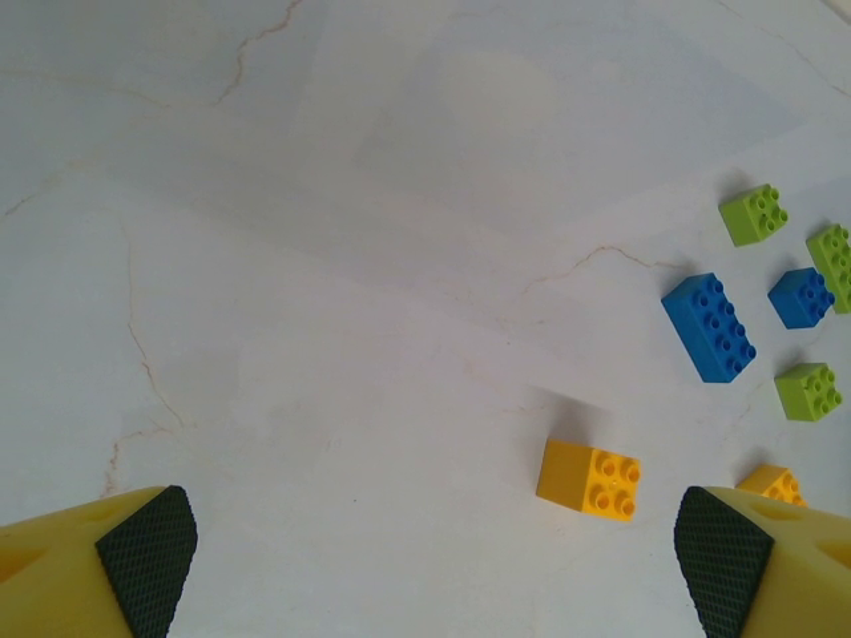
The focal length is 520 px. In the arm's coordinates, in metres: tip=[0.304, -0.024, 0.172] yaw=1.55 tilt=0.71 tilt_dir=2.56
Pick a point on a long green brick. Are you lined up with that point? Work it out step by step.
Long green brick: at (829, 246)
Going straight down, the gripper lands at: (291, 439)
Error right in the image ~ 0.389 m
Error up in the image ~ 0.124 m
Image right, in the arm's axes = (cos(yaw), sin(yaw)) = (cos(1.55), sin(1.55)) = (0.021, 1.000)
Image up, in the arm's axes = (-sin(yaw), cos(yaw)) = (-1.000, 0.021)
Move = error right * image right + error up * image up = 0.389 * (0.021, 1.000) + 0.124 * (-1.000, 0.021) = (-0.116, 0.392) m
New position = tip + move = (0.304, -0.024) + (-0.116, 0.392) = (0.188, 0.368) m
Length of the move = sqrt((-0.116)**2 + 0.392**2) = 0.409 m
Lined up (within 0.02 m)? 0.409 >= 0.02, so no
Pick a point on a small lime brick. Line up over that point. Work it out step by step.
Small lime brick: at (754, 215)
Going straight down, the gripper lands at: (291, 439)
Error right in the image ~ 0.294 m
Error up in the image ~ 0.133 m
Image right, in the arm's axes = (cos(yaw), sin(yaw)) = (cos(1.55), sin(1.55)) = (0.021, 1.000)
Image up, in the arm's axes = (-sin(yaw), cos(yaw)) = (-1.000, 0.021)
Move = error right * image right + error up * image up = 0.294 * (0.021, 1.000) + 0.133 * (-1.000, 0.021) = (-0.127, 0.297) m
New position = tip + move = (0.304, -0.024) + (-0.127, 0.297) = (0.177, 0.273) m
Length of the move = sqrt((-0.127)**2 + 0.297**2) = 0.323 m
Lined up already (within 0.02 m)? 0.323 >= 0.02, so no
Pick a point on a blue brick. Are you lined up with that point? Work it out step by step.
Blue brick: at (698, 309)
Going straight down, the gripper lands at: (291, 439)
Error right in the image ~ 0.236 m
Error up in the image ~ 0.068 m
Image right, in the arm's axes = (cos(yaw), sin(yaw)) = (cos(1.55), sin(1.55)) = (0.021, 1.000)
Image up, in the arm's axes = (-sin(yaw), cos(yaw)) = (-1.000, 0.021)
Move = error right * image right + error up * image up = 0.236 * (0.021, 1.000) + 0.068 * (-1.000, 0.021) = (-0.063, 0.237) m
New position = tip + move = (0.304, -0.024) + (-0.063, 0.237) = (0.241, 0.213) m
Length of the move = sqrt((-0.063)**2 + 0.237**2) = 0.245 m
Lined up (within 0.02 m)? 0.245 >= 0.02, so no
